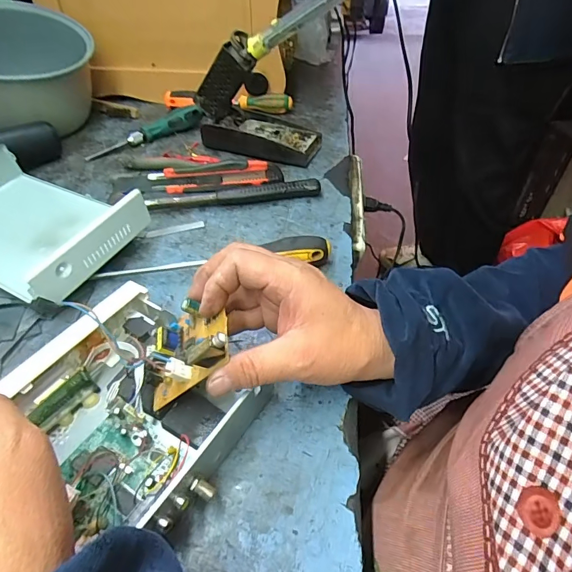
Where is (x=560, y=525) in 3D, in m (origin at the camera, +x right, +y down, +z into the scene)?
(0.097, 0.085, 0.148)

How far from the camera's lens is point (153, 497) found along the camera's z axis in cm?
24.6

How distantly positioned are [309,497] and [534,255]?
10.89 inches

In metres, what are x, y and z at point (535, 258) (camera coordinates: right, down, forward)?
(0.216, -0.024, 0.362)

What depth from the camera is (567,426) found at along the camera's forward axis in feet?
0.520

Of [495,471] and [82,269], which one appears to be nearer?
[495,471]

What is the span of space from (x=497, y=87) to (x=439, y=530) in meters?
1.320

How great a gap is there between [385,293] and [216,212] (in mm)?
264

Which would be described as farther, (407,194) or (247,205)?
(407,194)

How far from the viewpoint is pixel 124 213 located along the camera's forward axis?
0.403 meters

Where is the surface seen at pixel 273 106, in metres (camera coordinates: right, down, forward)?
(-0.020, -0.294, 0.684)

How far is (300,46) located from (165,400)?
0.800 metres

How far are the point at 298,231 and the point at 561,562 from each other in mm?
382

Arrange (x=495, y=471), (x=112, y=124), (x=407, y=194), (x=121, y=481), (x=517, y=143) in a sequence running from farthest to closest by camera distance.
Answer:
(x=407, y=194), (x=517, y=143), (x=112, y=124), (x=121, y=481), (x=495, y=471)

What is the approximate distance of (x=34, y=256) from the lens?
423 mm

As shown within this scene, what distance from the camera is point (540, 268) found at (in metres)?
0.347

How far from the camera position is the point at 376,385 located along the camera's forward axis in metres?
0.314

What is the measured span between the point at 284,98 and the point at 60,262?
467 mm

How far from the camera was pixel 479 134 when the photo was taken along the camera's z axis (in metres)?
1.374

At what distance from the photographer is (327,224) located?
0.488 metres

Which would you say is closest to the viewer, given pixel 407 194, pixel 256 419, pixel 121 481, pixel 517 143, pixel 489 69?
pixel 121 481

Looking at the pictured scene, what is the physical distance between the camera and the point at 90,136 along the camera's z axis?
2.103 feet

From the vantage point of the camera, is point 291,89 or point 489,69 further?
point 489,69
